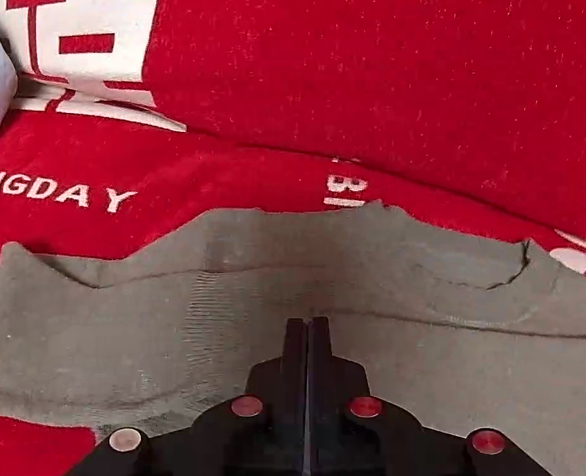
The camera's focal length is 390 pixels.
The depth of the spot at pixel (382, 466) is 62 millimetres.
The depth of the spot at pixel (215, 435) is 70 millimetres.
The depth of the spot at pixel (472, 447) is 61 millimetres.
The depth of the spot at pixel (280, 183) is 336 millimetres.
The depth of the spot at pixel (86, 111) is 384 millimetres.
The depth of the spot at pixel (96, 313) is 250 millimetres.
